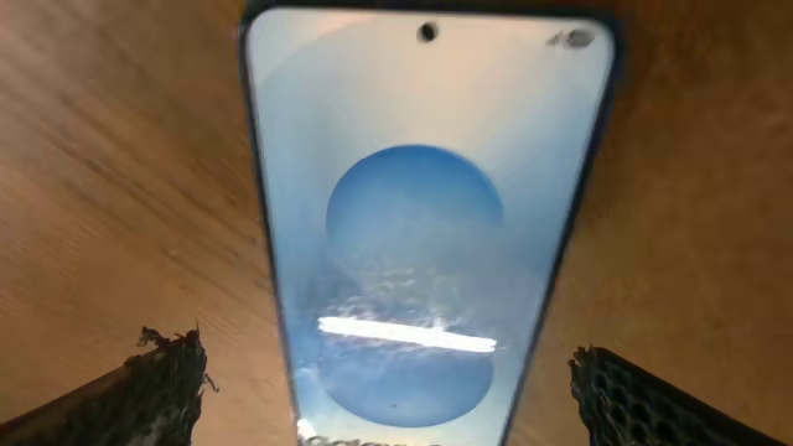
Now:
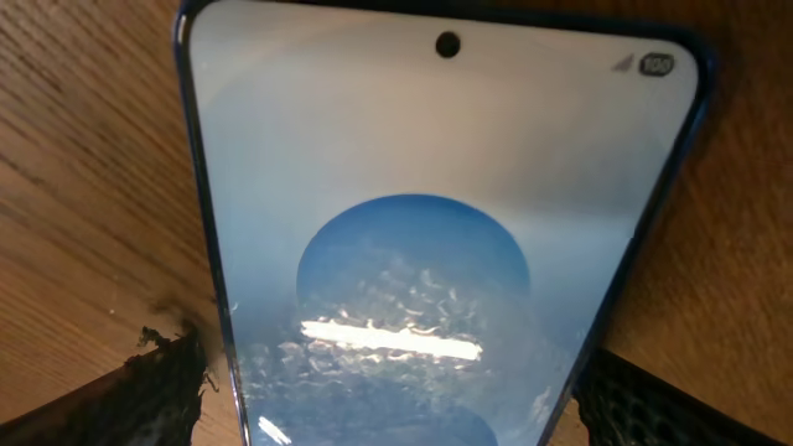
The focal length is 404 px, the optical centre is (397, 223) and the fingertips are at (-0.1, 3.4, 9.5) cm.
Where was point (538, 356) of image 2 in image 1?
[516, 280]
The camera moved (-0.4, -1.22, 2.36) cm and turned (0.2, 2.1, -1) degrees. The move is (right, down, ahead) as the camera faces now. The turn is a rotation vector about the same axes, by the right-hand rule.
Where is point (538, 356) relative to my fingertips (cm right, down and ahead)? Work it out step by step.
Match in image 1: (516, 280)
Lens distortion: small
Corrected for the turn = (516, 280) rotated by (-0.2, -2.1, 1) degrees = (499, 283)
Parallax in y = 283 - 356 = -73 px
Pixels from centre = 283 - 223 = 60 px
Depth = (focal length × move down - pixels from centre × move ahead) / parallax = (404 × (-1.22) - 60 × 2.36) / (-73) = (-492.88 - 141.6) / (-73) = -634.48 / (-73) = 8.7 cm
Right of the camera = (x - centre x) × depth / focal length = (538 - 397) × 8.7 / 404 = 3.0 cm
Down from the camera = (y - centre y) × depth / focal length = (356 - 223) × 8.7 / 404 = 2.9 cm
Offset = (right, down, depth) - fingertips = (3.0, 2.9, 8.7) - (-0.1, 3.4, 9.5) = (3.1, -0.5, -0.8) cm
If I closed now, would that point be between the fingertips? maybe
